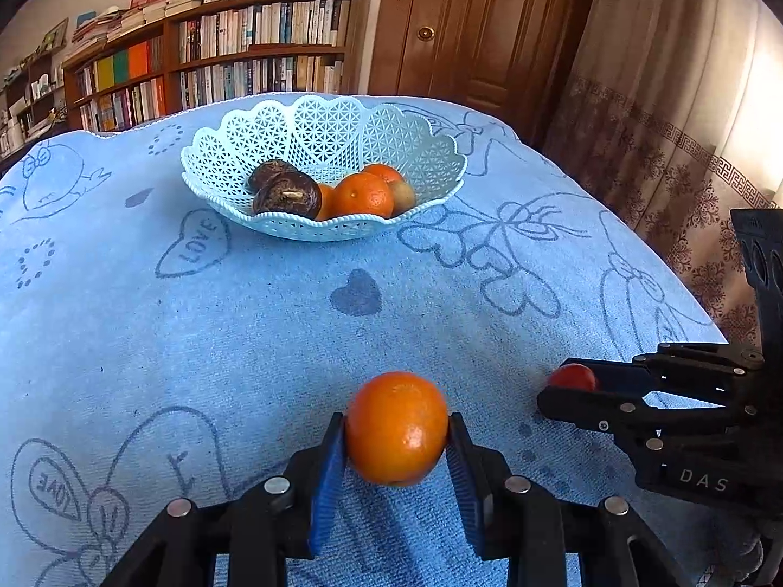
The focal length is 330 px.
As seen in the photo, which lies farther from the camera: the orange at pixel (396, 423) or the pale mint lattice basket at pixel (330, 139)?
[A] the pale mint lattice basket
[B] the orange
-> A
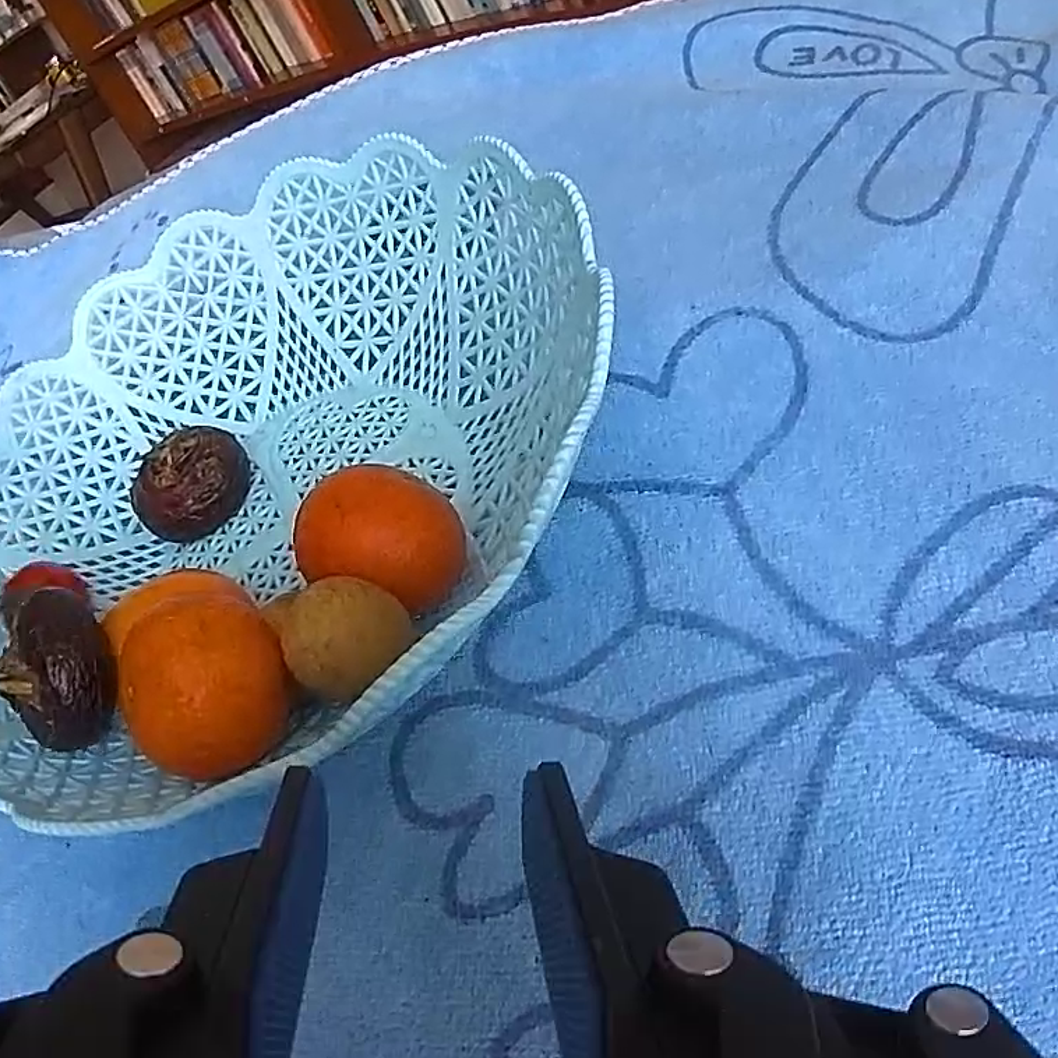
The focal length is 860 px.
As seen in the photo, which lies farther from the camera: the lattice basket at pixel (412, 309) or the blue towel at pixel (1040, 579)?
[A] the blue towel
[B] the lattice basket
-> B
